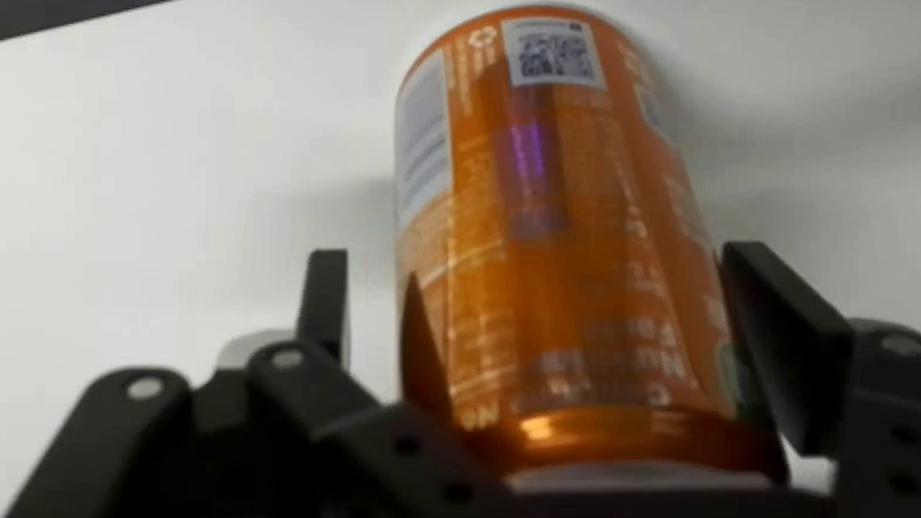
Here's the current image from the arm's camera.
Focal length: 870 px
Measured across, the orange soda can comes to 2.1 inches.
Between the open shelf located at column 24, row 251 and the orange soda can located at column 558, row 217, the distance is 6.0 inches.
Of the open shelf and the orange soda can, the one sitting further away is the open shelf.
